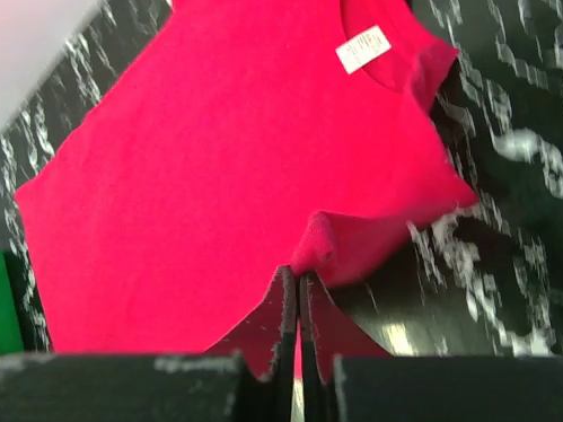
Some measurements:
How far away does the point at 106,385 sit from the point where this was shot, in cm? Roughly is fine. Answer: Close to 3 cm.
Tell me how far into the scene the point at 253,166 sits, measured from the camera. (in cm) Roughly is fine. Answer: 43 cm or so.
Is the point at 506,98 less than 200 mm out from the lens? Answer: no
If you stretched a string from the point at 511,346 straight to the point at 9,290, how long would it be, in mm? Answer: Around 745 mm.
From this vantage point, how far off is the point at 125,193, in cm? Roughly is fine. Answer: About 54 cm from the camera.
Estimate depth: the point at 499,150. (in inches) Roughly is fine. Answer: It's about 13 in away.
